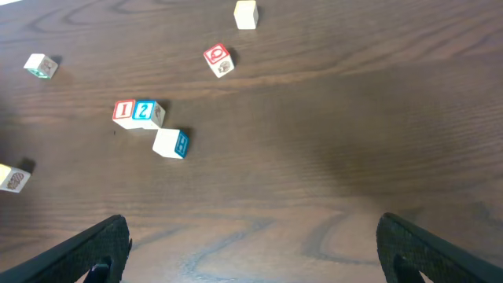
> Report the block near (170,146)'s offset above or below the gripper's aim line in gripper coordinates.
The gripper should go 67 millimeters down.
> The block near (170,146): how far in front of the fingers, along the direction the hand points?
The block near (170,146): 212 millimeters.
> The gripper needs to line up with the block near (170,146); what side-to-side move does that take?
About 99 millimeters to the left.
